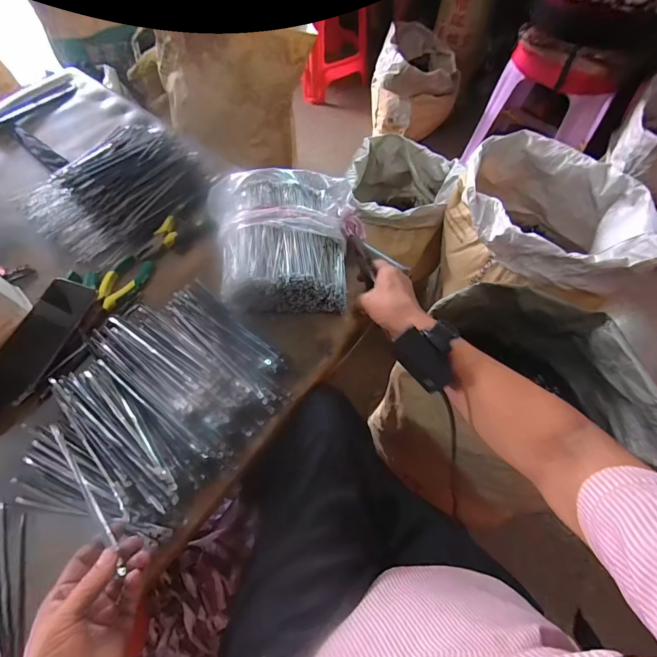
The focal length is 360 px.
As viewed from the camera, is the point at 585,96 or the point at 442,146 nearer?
the point at 585,96

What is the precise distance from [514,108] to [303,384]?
1828mm

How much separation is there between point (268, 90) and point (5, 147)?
0.586 metres

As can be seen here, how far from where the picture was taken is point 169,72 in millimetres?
1008

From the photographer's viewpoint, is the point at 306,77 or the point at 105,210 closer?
the point at 105,210

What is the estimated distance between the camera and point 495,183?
0.894 metres

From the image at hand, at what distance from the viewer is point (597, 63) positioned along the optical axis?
1081 mm

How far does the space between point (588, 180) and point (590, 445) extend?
0.693m

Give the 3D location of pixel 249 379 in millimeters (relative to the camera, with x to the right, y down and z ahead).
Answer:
(-97, 63, 446)

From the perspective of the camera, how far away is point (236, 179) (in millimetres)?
522

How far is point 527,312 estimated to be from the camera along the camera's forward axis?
685mm

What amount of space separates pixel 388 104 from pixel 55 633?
5.879 feet

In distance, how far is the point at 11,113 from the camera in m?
0.718

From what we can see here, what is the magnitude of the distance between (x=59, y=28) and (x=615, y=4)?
1.708 m

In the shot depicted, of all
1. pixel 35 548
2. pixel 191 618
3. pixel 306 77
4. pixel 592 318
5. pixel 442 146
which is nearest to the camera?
pixel 35 548

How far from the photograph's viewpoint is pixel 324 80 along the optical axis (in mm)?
1738

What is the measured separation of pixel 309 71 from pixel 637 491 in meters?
1.971

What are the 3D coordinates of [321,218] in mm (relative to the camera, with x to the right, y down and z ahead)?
(-11, -156, 515)

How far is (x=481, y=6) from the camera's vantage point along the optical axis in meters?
1.508

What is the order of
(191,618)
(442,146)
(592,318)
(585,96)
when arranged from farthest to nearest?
(442,146) → (585,96) → (191,618) → (592,318)

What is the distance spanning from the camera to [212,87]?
98.7 centimetres

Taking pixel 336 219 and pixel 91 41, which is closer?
pixel 336 219

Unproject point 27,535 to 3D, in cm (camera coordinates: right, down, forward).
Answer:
(-33.5, 23.0, 40.3)
